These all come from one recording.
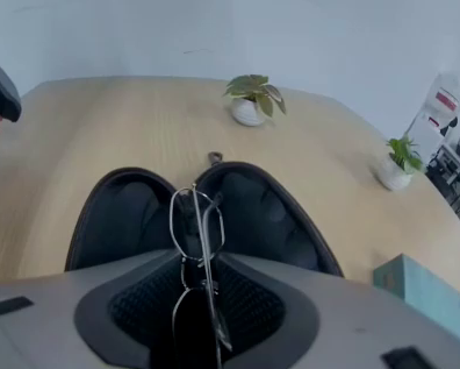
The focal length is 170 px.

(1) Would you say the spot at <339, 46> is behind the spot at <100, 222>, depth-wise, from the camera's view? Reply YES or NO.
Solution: YES.
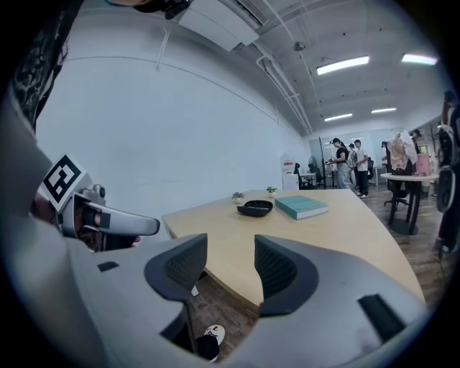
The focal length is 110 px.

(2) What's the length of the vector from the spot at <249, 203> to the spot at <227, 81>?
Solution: 175.6 centimetres.
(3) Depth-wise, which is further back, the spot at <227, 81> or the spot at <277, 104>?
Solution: The spot at <277, 104>.
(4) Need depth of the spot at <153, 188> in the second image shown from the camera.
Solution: 67.4 centimetres.
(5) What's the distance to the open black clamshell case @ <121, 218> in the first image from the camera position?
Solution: 10.7 centimetres.
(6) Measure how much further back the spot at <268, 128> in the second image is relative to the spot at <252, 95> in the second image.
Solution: 31.7 centimetres.
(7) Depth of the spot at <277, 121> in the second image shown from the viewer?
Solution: 252.0 centimetres.
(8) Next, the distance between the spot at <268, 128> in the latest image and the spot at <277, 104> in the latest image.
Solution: 159.1 centimetres.
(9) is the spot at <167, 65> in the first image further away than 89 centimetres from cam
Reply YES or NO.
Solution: NO.
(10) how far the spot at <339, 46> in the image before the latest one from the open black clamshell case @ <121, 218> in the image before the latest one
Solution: 86.2 centimetres.
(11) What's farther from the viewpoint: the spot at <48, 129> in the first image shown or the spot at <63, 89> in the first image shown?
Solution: The spot at <63, 89> in the first image shown.
